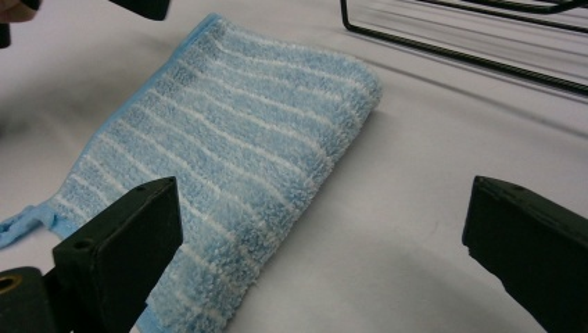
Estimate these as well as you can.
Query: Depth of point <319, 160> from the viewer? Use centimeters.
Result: around 13.7 centimeters
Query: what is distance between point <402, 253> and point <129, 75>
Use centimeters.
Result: around 25.6 centimeters
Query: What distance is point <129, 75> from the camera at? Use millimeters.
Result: around 258 millimeters
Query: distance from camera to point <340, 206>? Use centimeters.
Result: around 14.7 centimeters
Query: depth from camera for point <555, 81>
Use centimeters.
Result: around 16.0 centimeters
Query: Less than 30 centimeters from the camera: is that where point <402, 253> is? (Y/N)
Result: Y
